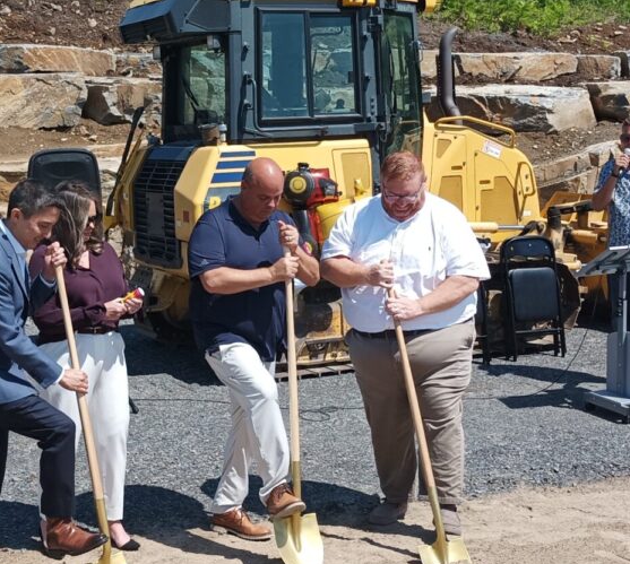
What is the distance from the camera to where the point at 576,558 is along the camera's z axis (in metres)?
5.33

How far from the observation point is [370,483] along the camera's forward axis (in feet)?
20.8

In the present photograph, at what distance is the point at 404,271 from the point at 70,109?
10.8 m

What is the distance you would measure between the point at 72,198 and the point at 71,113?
10734 millimetres

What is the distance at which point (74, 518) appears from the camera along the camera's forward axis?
18.5ft

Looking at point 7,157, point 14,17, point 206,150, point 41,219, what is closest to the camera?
point 41,219

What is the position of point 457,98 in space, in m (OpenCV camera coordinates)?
(1.96, -2.52, 15.90)

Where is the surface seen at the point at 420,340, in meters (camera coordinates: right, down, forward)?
(0.49, 0.27, 5.41)

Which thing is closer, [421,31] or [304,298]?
[304,298]

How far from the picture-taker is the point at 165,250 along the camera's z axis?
8764 millimetres

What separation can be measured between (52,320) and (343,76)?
4.22 meters

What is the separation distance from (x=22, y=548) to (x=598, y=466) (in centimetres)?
326

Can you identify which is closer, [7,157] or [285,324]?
[285,324]

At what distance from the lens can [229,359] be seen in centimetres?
528

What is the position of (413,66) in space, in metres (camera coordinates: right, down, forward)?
(0.78, -1.71, 9.13)

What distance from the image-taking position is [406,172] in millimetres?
5276

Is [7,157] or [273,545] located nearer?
[273,545]

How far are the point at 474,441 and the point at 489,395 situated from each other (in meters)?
1.21

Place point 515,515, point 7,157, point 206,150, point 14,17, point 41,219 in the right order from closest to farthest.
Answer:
point 41,219 → point 515,515 → point 206,150 → point 7,157 → point 14,17

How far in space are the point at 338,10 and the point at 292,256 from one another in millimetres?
3740

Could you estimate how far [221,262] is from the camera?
17.4 feet

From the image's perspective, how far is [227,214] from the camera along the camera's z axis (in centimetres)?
543

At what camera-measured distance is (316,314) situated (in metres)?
8.61
